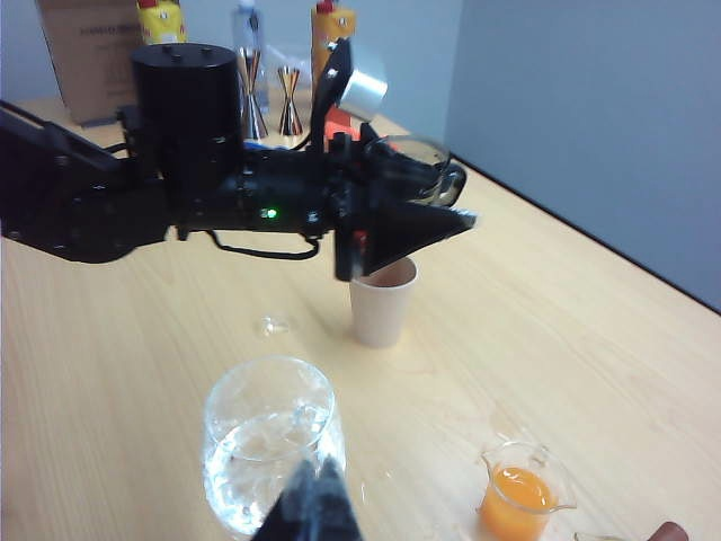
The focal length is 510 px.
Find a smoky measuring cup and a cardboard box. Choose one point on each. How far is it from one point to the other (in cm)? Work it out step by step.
Smoky measuring cup: at (419, 158), depth ≈ 36.6 cm
Cardboard box: at (85, 51), depth ≈ 96.1 cm
Offset in the image plane ≈ 65.3 cm
Depth offset = 96.1 - 36.6 = 59.5 cm
Distance = √(offset in the image plane² + depth offset²) = √(65.3² + 59.5²) = 88.3 cm
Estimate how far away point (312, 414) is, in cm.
28.3
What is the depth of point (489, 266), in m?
0.705
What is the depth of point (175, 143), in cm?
29.5
